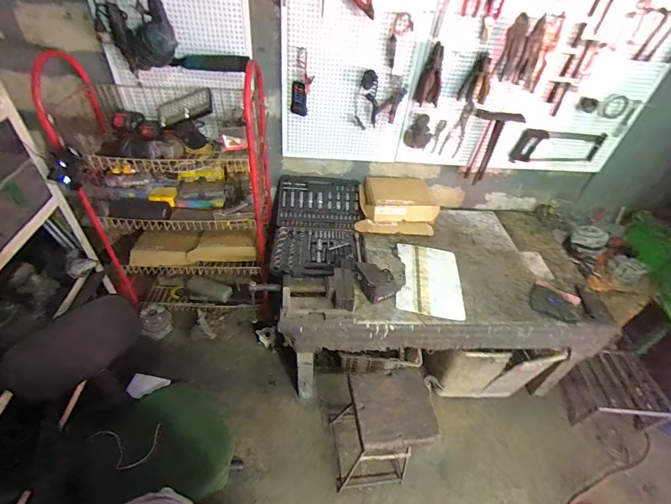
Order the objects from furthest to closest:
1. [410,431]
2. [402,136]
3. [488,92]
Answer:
1. [402,136]
2. [488,92]
3. [410,431]

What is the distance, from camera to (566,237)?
66.97 inches

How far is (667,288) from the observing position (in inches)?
64.42

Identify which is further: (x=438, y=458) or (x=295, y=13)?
(x=438, y=458)

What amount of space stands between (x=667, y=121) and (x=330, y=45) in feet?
4.892

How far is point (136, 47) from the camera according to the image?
1085mm

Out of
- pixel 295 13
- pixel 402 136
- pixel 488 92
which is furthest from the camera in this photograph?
pixel 402 136

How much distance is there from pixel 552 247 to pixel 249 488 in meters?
1.616

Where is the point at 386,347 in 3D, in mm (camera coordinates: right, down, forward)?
(187, 350, 1292)

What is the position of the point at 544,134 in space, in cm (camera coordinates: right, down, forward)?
(88.9, -50.0, 149.6)

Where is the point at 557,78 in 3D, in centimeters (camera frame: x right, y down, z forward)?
(84.2, -65.9, 133.6)

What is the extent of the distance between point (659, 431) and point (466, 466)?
3.120 feet

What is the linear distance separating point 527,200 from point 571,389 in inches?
36.41

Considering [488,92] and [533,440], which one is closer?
[488,92]

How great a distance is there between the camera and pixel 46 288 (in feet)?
3.861

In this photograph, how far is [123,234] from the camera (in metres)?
1.305

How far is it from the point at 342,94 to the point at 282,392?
1.237 meters

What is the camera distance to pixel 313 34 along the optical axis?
1.205m

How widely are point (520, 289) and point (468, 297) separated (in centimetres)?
24.7

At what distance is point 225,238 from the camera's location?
1.448m

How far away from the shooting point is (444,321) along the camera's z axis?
1.283 meters

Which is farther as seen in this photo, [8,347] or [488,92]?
[488,92]

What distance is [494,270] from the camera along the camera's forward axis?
58.79 inches
